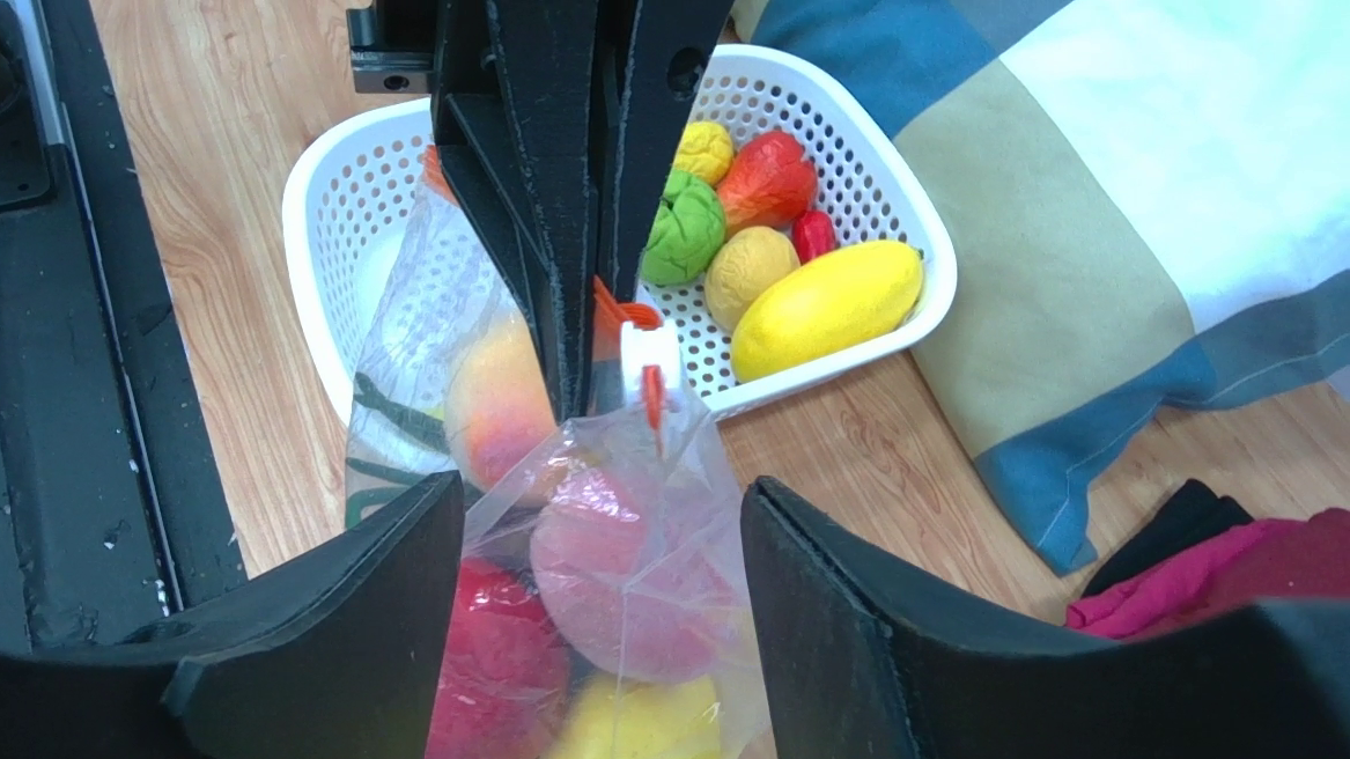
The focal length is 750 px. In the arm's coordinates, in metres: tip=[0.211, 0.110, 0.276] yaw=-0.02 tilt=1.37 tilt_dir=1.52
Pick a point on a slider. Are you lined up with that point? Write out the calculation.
Slider: pixel (648, 353)
Where the gripper would land if lowered straight down: (527, 682)
Error right in the image ≈ 0.004 m
Error up in the image ≈ 0.011 m
Image right, in the arm's axes = (cos(yaw), sin(yaw)) = (cos(-0.02), sin(-0.02)) = (1.000, -0.020)
Image up, in the arm's axes = (-sin(yaw), cos(yaw)) = (0.020, 1.000)
Move = error right × image right + error up × image up = 0.004 × (1.000, -0.020) + 0.011 × (0.020, 1.000) = (0.004, 0.011) m
Target = tip + move = (0.211, 0.110) + (0.004, 0.011) = (0.215, 0.121) m
Length of the move = √(0.004² + 0.011²) = 0.012 m
Lined up (within 0.02 m)? 0.012 < 0.02, so yes
